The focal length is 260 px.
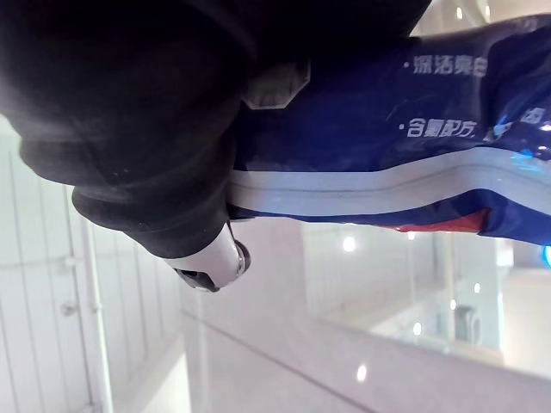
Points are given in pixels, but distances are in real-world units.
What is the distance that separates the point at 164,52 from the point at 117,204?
55mm

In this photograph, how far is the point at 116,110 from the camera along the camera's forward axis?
2.70 inches

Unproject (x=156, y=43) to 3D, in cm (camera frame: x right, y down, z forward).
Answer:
(-2.8, -4.2, 6.4)

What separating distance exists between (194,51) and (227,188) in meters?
0.078

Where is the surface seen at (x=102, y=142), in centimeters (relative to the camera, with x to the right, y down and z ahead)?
(-4.7, -2.1, 7.4)

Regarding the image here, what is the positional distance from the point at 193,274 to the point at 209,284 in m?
0.015

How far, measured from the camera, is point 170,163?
0.084m

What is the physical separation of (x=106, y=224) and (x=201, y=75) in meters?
0.068

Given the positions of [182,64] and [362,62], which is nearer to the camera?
[182,64]

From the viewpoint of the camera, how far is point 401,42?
0.118m

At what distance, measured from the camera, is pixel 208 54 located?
7.4cm

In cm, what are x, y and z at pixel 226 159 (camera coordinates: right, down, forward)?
(-1.7, -2.3, 10.4)

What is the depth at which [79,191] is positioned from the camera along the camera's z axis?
0.097 metres

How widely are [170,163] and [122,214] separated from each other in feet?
0.103

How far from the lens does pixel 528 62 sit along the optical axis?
11.9 centimetres

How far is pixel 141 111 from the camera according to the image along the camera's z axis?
0.070 m

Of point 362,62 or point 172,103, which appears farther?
point 362,62

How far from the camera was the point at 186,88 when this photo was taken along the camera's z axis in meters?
0.074

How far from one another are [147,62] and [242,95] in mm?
39

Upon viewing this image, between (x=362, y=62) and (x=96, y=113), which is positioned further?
(x=362, y=62)

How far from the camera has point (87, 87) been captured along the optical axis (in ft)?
0.208
